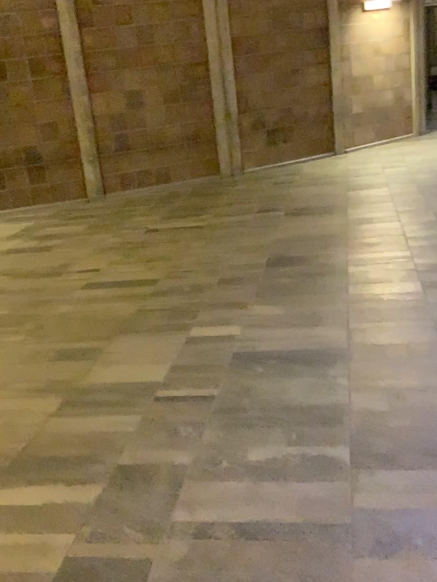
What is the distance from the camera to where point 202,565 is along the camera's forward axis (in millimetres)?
2263

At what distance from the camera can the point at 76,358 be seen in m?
4.07

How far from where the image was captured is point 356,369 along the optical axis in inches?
141

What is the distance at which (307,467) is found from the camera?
9.03ft

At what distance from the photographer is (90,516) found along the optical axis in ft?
8.44

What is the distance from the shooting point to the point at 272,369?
12.1 ft

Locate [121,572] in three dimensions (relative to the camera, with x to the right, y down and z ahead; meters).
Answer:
(-0.30, 0.86, 2.26)

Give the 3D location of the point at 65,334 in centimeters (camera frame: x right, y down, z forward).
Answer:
(-92, 27, 447)

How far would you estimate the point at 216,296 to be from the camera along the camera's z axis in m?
4.87

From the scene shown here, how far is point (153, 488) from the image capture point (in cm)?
271

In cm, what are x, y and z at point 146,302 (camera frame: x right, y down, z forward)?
(-47, 8, 488)

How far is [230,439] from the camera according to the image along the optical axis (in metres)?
3.02
